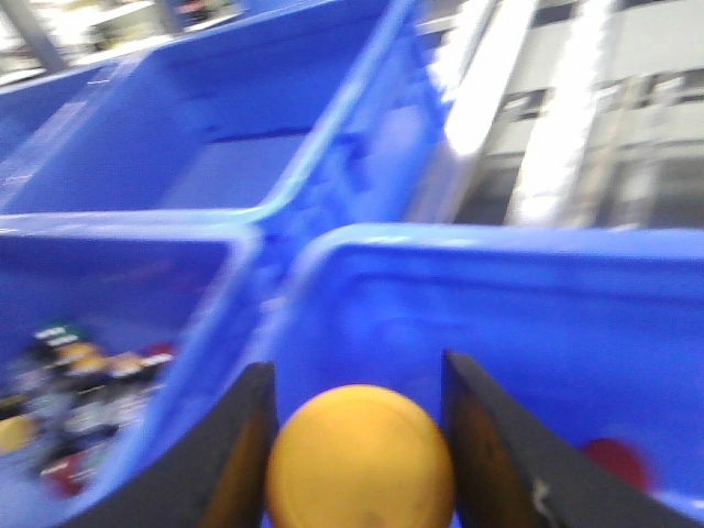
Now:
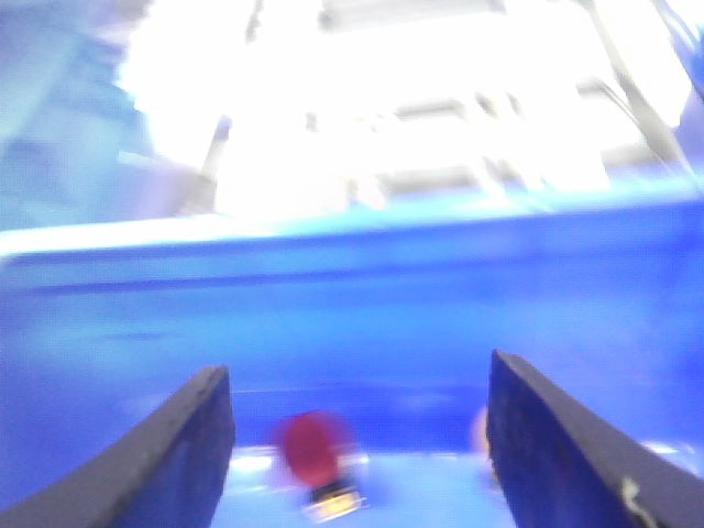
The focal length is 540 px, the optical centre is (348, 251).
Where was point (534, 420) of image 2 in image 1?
on the gripper
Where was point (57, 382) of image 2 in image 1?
[364, 358]
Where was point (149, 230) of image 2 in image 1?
[463, 232]
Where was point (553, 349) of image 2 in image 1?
out of view
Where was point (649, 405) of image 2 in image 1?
out of view
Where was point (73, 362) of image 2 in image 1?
[375, 341]
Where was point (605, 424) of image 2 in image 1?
on the gripper
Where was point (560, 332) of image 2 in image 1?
out of view
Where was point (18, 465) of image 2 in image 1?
hidden
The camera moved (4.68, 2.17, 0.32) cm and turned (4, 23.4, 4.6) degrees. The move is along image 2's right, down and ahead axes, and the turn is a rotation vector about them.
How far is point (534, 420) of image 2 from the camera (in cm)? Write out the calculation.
In image 1: it moves with the camera, so can't triangulate
Depth ≈ 9.1 cm
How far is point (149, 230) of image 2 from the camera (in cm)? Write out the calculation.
In image 1: (463, 232)
Lens distortion: small
Without the rotation = (463, 232) rotated by (-4, -23.4, -4.6) degrees = (239, 270)
Disparity in x = 239 − 149 = 90 px
Pixels from centre = 239 − 348 = -109 px
Depth = (focal length × move right − pixels from centre × move ahead) / disparity = (540 × 4.68 − (-109) × 0.32) / 90 = (2527.2 − (-34.88)) / 90 = 2562.08 / 90 = 28.5 cm
